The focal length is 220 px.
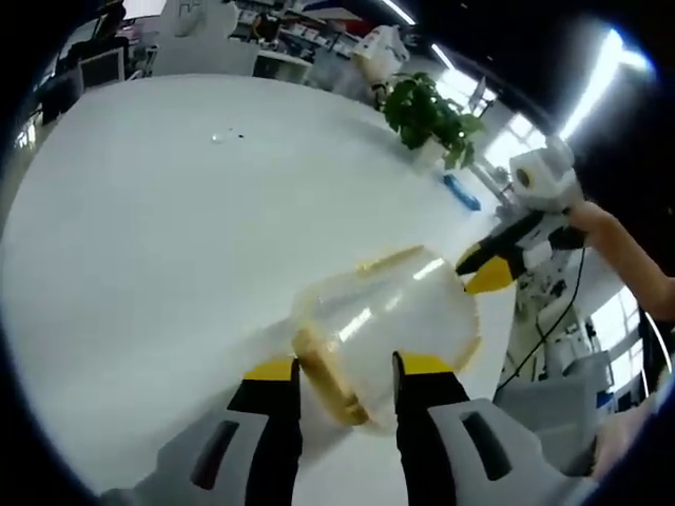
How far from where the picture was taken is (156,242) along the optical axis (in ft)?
0.52

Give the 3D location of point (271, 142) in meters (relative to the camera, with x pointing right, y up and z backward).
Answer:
(-0.133, 0.201, -0.358)

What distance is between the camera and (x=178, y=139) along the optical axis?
0.825ft

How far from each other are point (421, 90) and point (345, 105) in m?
0.46

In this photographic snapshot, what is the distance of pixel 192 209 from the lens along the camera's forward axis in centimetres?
20.1

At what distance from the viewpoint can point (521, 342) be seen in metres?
1.86

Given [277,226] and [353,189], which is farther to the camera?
[353,189]

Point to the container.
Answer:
(385,332)

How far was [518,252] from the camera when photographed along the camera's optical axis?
165mm

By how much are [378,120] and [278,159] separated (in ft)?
2.72

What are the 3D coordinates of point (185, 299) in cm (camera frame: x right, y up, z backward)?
(-13.2, -3.9, -14.9)

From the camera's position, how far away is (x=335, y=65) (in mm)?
1650

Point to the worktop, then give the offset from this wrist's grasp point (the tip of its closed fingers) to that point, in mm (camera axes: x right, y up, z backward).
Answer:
[158, 242], offset (-176, 60, -36)

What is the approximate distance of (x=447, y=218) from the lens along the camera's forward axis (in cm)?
52.8

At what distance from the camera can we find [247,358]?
14.9 centimetres

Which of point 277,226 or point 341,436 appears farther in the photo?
point 277,226

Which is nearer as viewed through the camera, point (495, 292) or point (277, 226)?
point (277, 226)

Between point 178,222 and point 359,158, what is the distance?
1.344 ft

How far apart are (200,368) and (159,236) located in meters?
0.13
